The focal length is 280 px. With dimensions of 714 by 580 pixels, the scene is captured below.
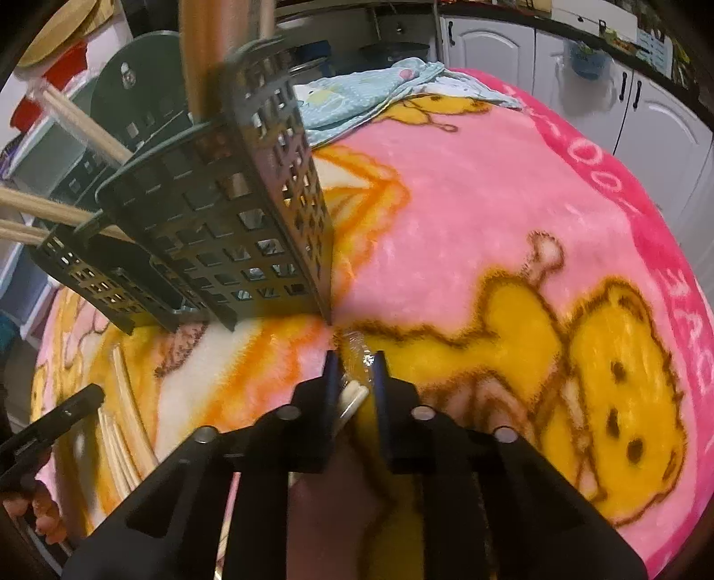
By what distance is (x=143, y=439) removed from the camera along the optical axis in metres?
0.111

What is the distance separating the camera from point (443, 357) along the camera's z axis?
11.6 centimetres

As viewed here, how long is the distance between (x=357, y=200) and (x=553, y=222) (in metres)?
0.135

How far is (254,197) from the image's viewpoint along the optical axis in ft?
0.240

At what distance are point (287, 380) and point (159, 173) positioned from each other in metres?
0.103

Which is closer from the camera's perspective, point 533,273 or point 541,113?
point 533,273

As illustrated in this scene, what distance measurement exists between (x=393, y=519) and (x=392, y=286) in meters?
0.112

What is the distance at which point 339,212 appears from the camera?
17.7 centimetres

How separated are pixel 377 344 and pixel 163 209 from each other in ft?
0.345

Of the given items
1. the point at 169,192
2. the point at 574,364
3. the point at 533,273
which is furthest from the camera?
the point at 533,273

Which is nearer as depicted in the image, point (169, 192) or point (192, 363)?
point (169, 192)

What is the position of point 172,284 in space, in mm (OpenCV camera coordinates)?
(-90, -4, 114)

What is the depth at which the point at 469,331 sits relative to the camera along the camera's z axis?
0.393 ft

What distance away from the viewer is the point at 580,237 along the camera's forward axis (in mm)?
130

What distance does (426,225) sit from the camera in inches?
6.20

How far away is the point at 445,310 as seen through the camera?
0.128m

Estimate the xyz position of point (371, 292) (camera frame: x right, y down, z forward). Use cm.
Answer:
(0.9, -0.1, 14.1)

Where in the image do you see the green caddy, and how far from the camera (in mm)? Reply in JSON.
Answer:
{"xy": [232, 232], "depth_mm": 86}
